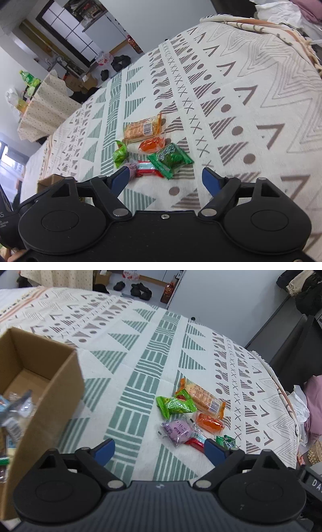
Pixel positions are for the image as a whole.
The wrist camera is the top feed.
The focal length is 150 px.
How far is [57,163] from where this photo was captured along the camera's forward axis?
522mm

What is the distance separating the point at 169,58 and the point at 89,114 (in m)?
0.379

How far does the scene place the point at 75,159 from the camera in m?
0.434

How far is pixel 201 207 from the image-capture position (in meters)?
0.183

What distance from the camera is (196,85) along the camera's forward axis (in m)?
0.294

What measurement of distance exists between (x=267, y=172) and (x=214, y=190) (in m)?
0.107

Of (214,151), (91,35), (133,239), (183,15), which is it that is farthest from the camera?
(91,35)

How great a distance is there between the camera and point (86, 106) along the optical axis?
0.602m

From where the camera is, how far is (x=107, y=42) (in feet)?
7.149

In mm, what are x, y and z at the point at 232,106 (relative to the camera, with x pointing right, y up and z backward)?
(111, 41, -227)

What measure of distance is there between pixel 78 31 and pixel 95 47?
547 millimetres

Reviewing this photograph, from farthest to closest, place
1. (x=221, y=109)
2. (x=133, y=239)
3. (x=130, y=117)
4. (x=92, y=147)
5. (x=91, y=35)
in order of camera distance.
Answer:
(x=91, y=35) → (x=92, y=147) → (x=130, y=117) → (x=221, y=109) → (x=133, y=239)

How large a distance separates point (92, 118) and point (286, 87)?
56.6 cm

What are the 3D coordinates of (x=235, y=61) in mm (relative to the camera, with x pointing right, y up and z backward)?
(145, 146, -260)

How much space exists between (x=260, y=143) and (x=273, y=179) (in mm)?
54

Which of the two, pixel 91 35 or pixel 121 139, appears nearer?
pixel 121 139

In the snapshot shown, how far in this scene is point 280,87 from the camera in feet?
0.580

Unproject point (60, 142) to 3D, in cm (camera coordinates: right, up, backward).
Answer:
(-52.9, -5.0, -62.7)

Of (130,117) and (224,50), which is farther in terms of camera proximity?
(130,117)

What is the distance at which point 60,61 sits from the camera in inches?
90.05

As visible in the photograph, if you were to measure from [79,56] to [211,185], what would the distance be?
3659 millimetres

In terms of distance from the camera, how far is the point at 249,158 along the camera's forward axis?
6.99 inches

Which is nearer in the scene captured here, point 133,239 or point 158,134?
point 133,239
